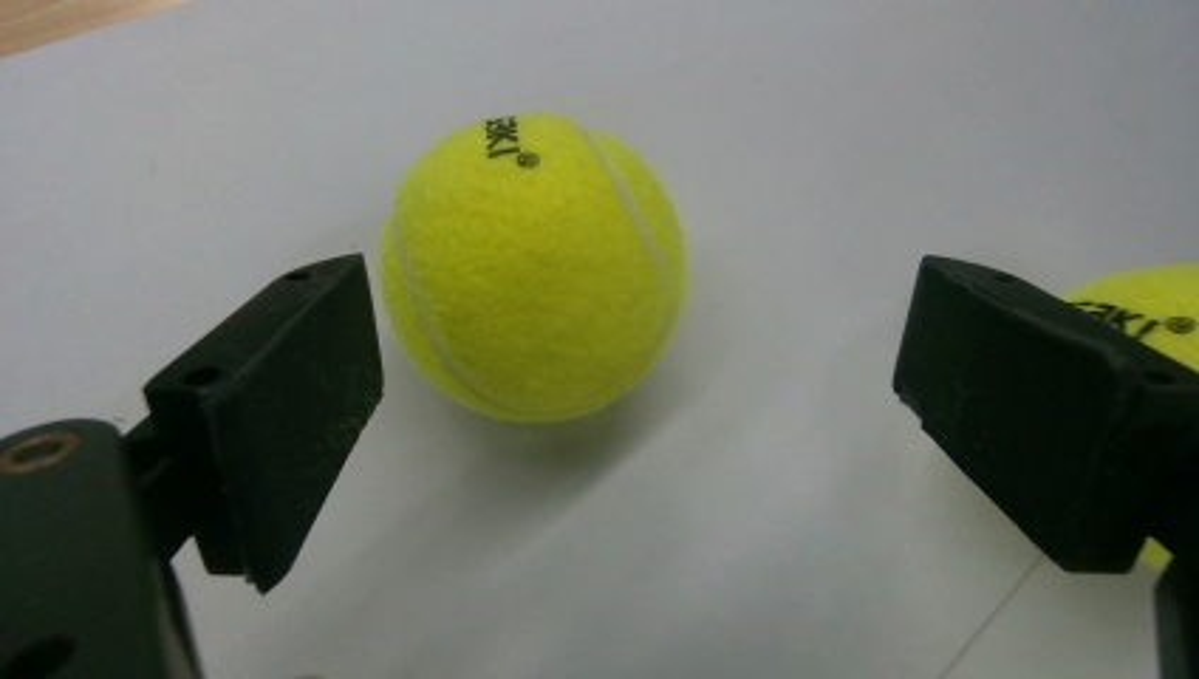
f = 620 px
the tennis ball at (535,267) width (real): 59 millimeters.
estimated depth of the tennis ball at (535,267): 105 millimeters.
